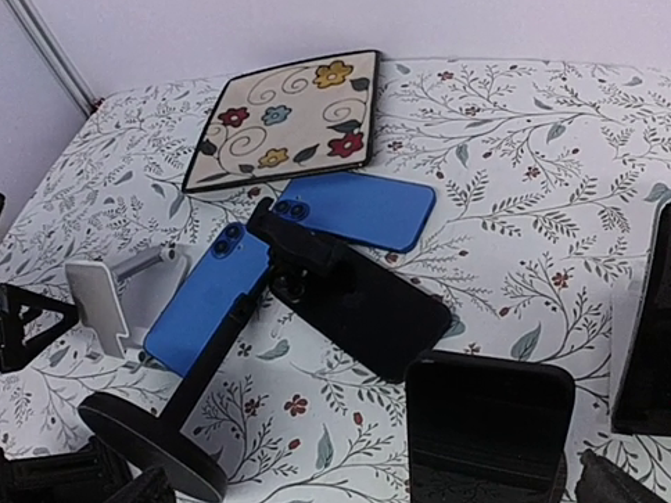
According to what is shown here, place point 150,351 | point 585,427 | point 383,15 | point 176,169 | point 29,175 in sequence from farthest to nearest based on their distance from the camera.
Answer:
1. point 29,175
2. point 176,169
3. point 383,15
4. point 150,351
5. point 585,427

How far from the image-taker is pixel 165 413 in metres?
0.30

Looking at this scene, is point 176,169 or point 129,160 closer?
point 176,169

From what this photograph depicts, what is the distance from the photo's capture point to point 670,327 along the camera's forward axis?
199 mm

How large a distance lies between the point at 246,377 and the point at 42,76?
27.59 inches

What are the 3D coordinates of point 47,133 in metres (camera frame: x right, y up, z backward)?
(-0.522, 0.210, -0.730)

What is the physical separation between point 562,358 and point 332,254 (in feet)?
0.61

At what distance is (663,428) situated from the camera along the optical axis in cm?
21.7

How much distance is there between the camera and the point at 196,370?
32.1 cm

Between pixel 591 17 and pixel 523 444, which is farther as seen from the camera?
pixel 591 17

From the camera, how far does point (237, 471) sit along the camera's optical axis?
1.024 feet

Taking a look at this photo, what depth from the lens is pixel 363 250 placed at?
39.5 centimetres

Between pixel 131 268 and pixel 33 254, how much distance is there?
0.23 metres

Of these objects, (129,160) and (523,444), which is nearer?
(523,444)

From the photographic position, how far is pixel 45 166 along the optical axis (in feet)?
2.42

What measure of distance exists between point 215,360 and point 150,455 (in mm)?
90

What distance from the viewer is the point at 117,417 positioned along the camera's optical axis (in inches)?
9.36

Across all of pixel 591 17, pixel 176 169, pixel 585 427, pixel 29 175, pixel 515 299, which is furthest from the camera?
pixel 29 175

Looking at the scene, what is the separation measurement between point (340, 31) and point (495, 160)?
0.27 m

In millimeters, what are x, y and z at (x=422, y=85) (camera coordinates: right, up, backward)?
(96, 189, -507)

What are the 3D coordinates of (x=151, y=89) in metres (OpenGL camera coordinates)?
(-0.308, 0.268, -0.717)

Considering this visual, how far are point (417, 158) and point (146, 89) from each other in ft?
1.71

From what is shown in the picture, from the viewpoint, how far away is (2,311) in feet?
0.98
